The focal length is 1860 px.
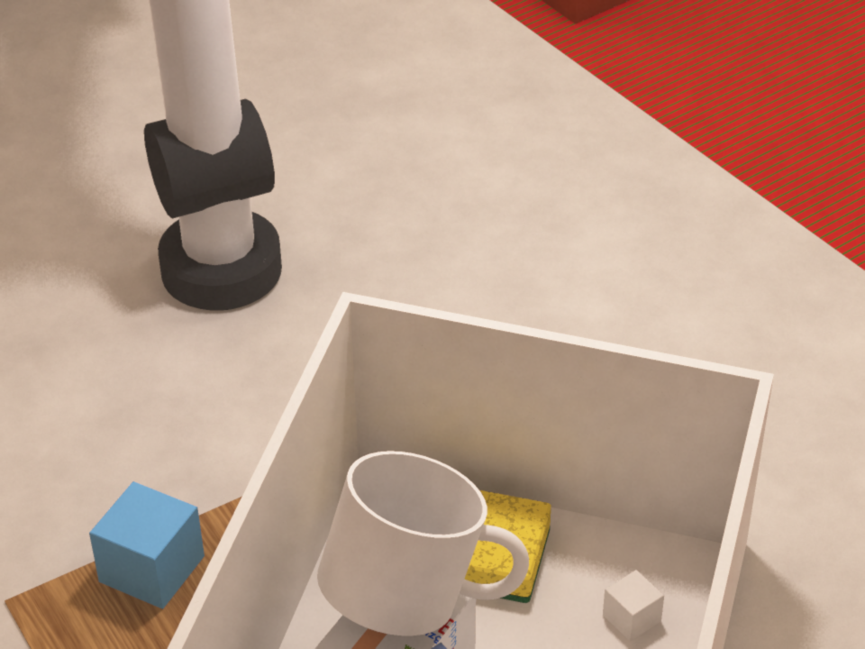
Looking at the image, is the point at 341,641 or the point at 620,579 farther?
the point at 620,579

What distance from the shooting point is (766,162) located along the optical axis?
281.1 cm

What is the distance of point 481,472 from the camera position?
1366 millimetres

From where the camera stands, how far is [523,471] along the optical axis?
4.438 ft

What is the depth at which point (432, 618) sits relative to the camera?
1166 millimetres

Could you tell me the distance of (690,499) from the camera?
1322 millimetres

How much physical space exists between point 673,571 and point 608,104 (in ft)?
1.866

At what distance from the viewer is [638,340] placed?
59.35 inches

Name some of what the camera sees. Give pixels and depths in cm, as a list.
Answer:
- mug (402, 562): 113.4 cm

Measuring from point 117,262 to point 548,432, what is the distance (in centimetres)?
45.8

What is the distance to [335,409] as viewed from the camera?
1.304 meters

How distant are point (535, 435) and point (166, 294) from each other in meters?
0.388

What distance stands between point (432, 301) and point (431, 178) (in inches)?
6.49

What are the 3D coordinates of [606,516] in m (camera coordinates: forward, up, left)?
(1.359, -0.140, -0.127)

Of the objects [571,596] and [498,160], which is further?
[498,160]

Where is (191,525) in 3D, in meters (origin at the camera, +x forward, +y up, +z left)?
(1.305, -0.140, 0.169)

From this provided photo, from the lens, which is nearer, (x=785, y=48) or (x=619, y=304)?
(x=619, y=304)

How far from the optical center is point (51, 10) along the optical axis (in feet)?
6.135
